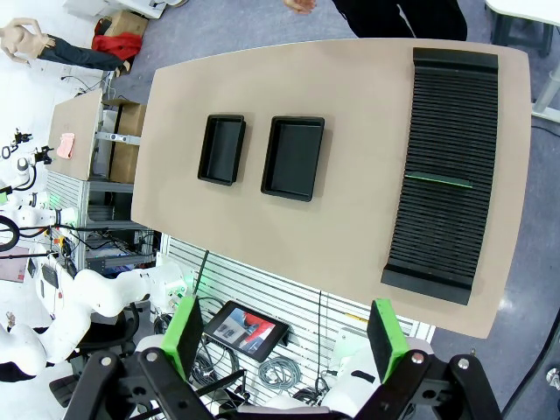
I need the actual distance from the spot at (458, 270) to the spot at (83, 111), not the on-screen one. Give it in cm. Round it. 226 centimetres
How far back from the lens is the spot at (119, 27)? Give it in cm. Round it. 239 centimetres
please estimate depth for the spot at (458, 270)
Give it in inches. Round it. 20 inches
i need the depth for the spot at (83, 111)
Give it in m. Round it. 1.77 metres
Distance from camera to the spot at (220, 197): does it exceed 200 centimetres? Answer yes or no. no
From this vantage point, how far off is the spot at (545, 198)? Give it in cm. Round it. 105 centimetres
